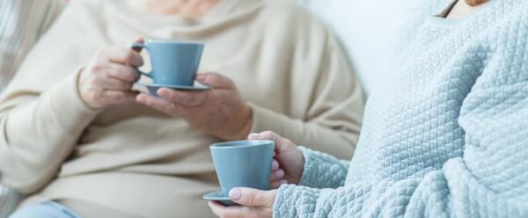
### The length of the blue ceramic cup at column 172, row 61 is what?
I'd guess 0.12 m.

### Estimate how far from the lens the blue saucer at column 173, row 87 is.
Maybe 1.97 m.

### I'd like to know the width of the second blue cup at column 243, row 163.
Close to 0.08 m.

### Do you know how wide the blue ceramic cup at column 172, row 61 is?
0.08 m, roughly.

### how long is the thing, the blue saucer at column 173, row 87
I'd put the blue saucer at column 173, row 87 at 0.14 m.

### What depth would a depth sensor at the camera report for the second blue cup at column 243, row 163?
1.60 m, roughly.

